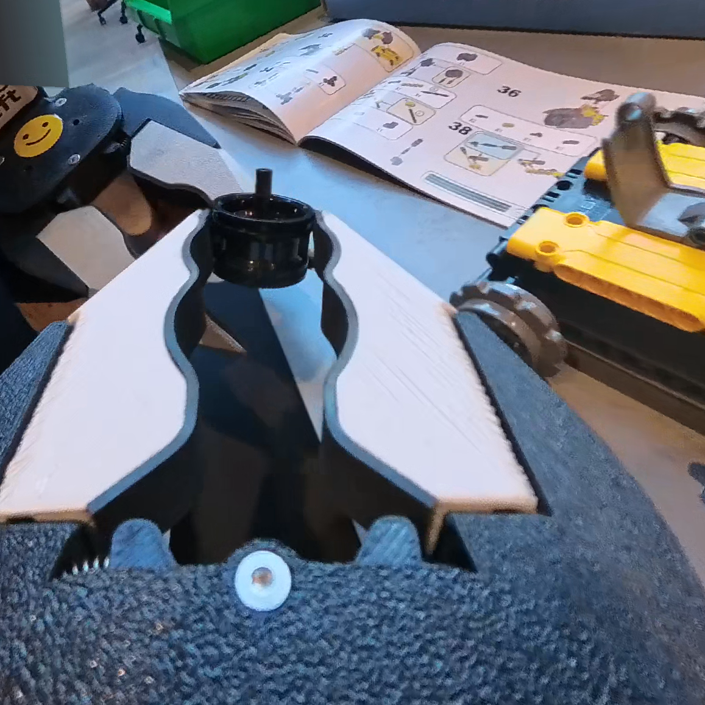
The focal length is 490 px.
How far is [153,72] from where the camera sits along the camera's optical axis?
90.26 inches

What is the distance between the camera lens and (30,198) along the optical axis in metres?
0.18

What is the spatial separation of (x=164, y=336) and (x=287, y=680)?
55 mm

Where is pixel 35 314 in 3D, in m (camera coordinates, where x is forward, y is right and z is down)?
(0.293, -0.212, -0.025)

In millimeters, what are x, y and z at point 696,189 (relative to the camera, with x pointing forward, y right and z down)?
(171, 106, -54)

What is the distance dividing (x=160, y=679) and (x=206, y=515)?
138 mm

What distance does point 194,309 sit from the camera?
0.10 m

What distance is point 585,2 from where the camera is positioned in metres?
0.30

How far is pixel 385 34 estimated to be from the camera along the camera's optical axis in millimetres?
339

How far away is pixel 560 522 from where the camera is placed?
0.235 ft

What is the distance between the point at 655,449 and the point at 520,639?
13.5cm

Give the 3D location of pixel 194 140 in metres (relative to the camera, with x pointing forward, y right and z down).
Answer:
(0.183, -0.067, -0.088)

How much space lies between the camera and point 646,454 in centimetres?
17.1

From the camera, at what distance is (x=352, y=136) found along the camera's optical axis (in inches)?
11.10

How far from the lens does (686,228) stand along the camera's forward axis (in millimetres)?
165
